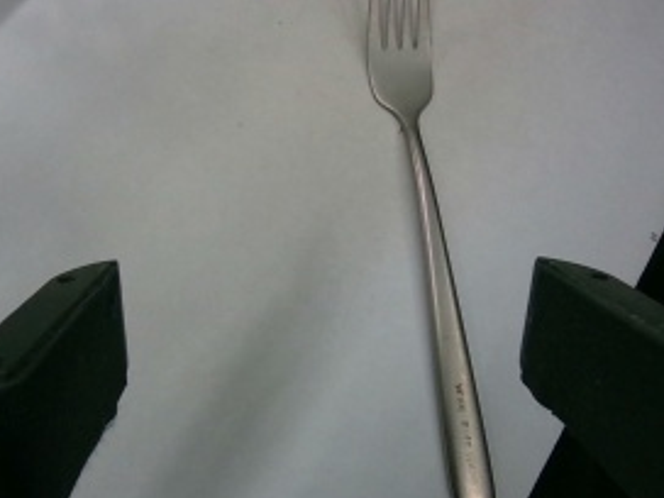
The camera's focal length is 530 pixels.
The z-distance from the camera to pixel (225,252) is 6.7 inches.
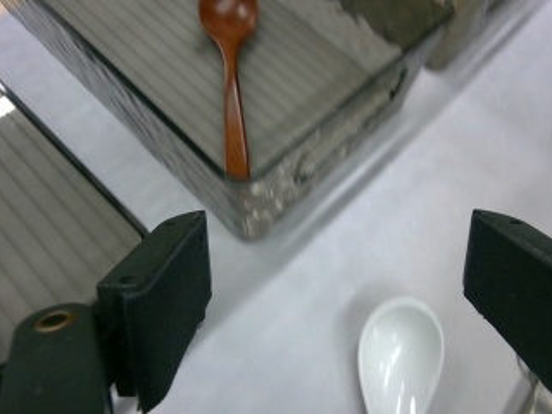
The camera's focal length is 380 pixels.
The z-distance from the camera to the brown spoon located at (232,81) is 9.7 inches.
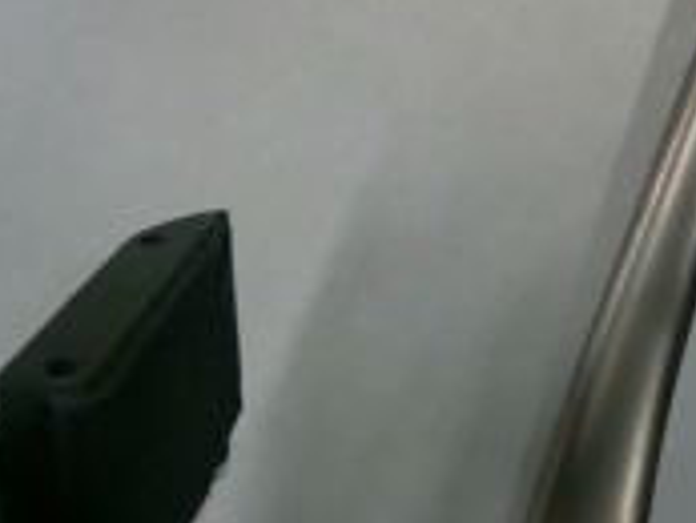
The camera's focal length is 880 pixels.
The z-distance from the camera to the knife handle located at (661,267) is 4.9 inches.
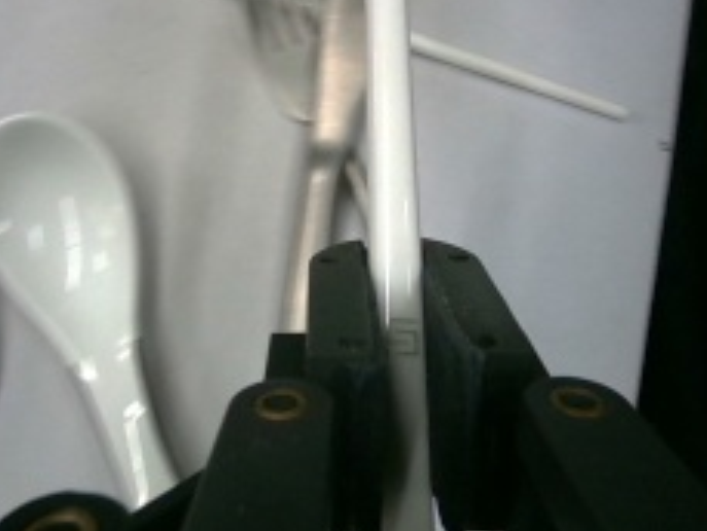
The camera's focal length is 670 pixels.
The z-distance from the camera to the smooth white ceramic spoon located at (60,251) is 7.0 inches.
